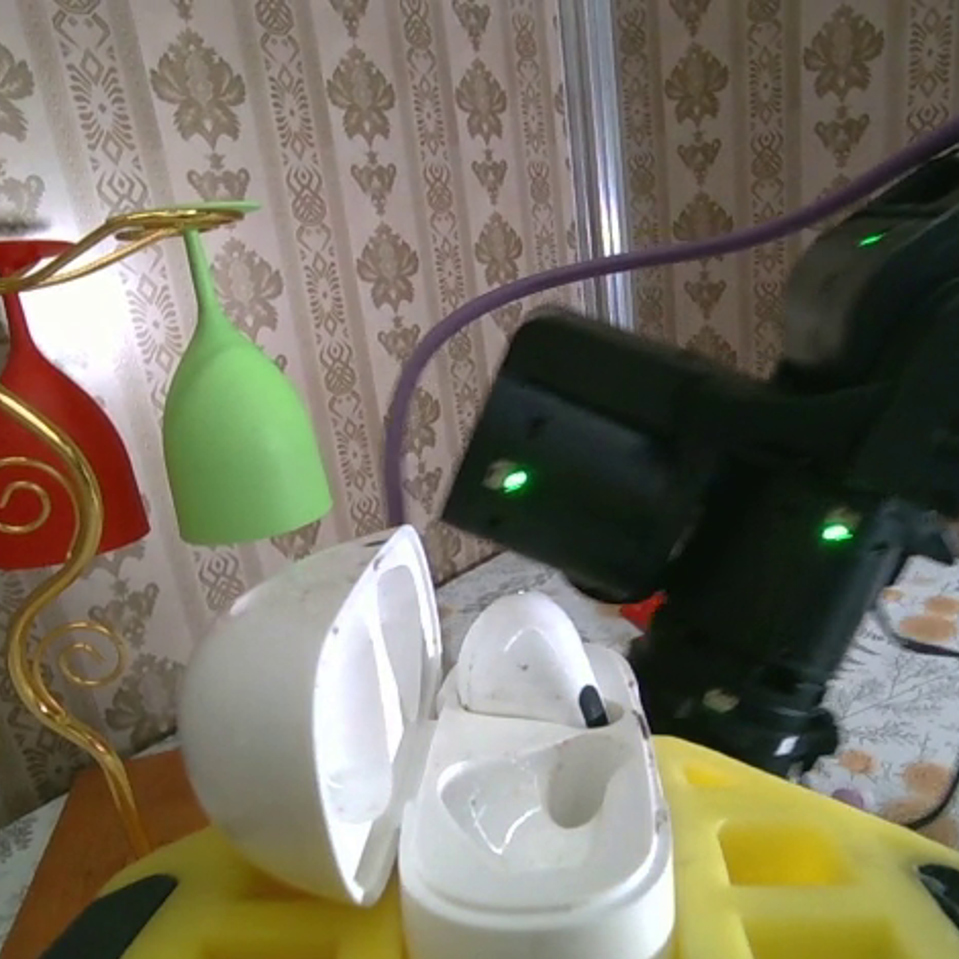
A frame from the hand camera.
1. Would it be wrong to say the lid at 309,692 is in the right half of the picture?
yes
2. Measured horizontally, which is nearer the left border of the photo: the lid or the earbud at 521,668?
the lid
